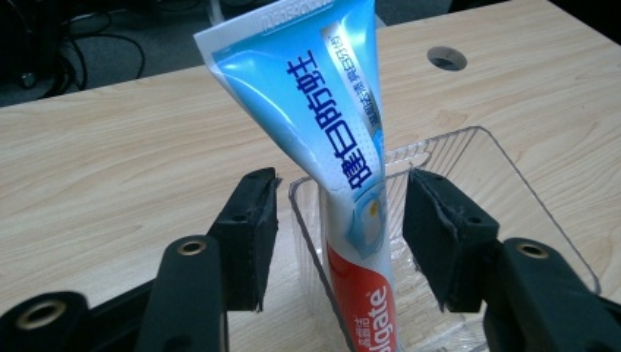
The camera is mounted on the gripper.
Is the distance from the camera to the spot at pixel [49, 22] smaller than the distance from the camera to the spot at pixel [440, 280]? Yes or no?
No

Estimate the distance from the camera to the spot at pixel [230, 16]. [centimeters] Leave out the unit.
154

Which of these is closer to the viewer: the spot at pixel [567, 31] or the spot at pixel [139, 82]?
spot at pixel [139, 82]

